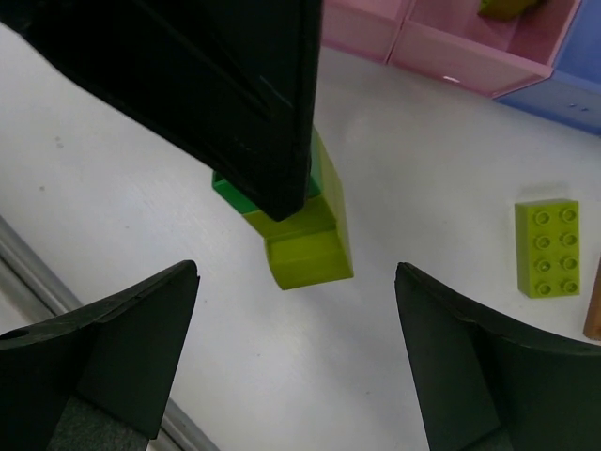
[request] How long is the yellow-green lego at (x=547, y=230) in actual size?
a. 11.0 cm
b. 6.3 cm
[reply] b. 6.3 cm
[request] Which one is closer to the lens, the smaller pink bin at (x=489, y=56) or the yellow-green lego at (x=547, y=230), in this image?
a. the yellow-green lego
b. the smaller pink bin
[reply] b. the smaller pink bin
